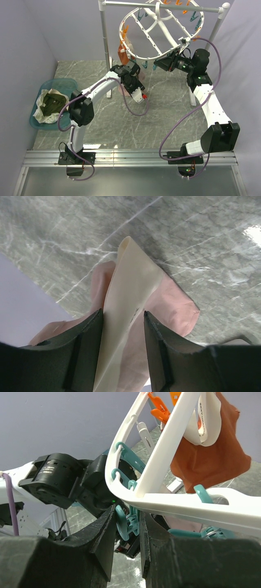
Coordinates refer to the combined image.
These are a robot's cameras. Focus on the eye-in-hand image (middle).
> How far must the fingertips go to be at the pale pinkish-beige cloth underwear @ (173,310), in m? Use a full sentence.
Right now, the pale pinkish-beige cloth underwear @ (173,310) is 0.155 m from the gripper tips.
